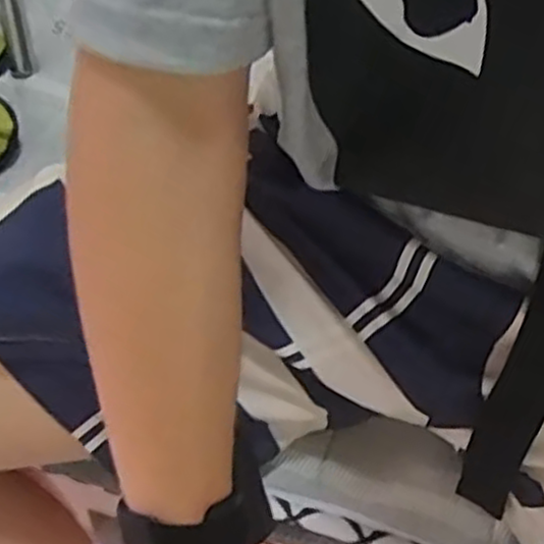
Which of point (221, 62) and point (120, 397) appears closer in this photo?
point (221, 62)

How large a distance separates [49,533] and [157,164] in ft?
1.062

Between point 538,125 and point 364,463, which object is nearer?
point 538,125

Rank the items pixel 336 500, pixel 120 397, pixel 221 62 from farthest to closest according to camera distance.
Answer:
pixel 336 500
pixel 120 397
pixel 221 62

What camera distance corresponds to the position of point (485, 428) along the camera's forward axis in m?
0.403

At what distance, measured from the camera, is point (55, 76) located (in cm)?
66.8

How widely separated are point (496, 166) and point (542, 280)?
62mm

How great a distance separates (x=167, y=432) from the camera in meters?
0.329

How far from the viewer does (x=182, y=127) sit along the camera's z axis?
0.996ft

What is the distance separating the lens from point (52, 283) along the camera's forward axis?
0.419 metres

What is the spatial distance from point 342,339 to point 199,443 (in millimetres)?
115

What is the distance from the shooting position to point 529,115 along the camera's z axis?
1.072 feet

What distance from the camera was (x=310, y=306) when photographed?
16.33 inches

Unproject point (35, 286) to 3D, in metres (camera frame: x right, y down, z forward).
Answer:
(-0.124, 0.009, 0.416)

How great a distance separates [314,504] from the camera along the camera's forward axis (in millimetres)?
468

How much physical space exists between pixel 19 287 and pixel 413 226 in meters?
0.210

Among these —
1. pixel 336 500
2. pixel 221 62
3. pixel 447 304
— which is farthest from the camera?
pixel 336 500

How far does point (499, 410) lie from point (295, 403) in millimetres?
124

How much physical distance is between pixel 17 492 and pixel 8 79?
343 mm

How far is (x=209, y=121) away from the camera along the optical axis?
0.309 meters

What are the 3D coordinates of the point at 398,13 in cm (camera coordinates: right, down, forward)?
(5.2, -10.4, 31.0)

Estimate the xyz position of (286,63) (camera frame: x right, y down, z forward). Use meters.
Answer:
(0.007, -0.082, 0.308)
